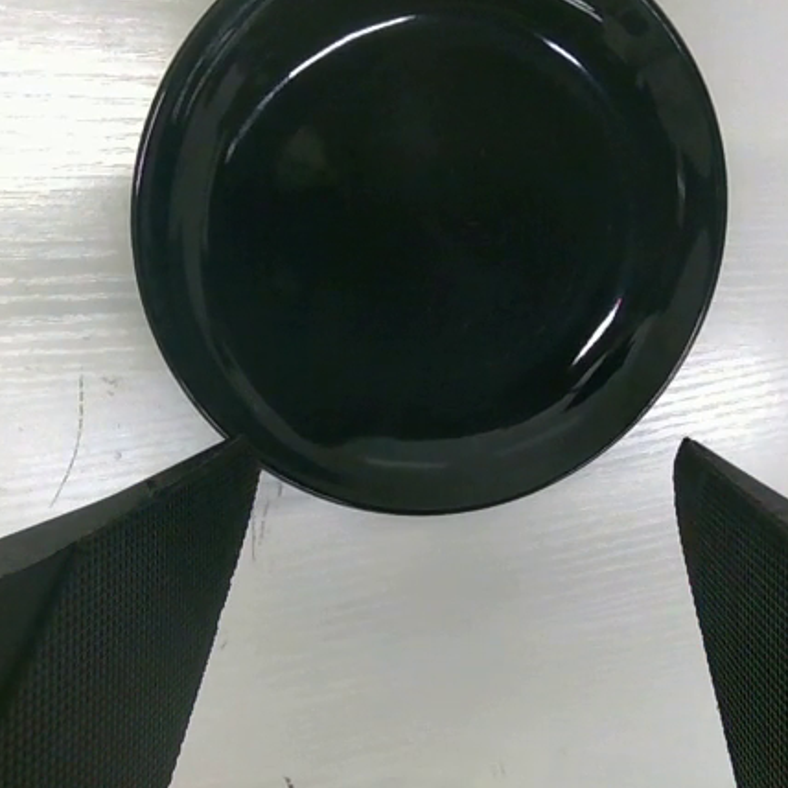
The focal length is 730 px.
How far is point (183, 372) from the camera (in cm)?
17.1
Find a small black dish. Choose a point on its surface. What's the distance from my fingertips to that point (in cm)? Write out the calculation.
Where the fingertips would meet: pixel (460, 452), depth ≈ 14.9 cm
Small black dish: pixel (429, 181), depth ≈ 17.8 cm
Forward = object depth - fingertip depth = 17.8 - 14.9 = 2.9 cm
Right of the fingertips ≈ -0.9 cm
Down from the fingertips ≈ -6.4 cm
Total distance = sqrt(forward^2 + right^2 + down^2) = sqrt(2.9^2 + (-0.9)^2 + (-6.4)^2) = 7.1 cm
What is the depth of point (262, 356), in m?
0.178
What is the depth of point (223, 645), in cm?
21.9
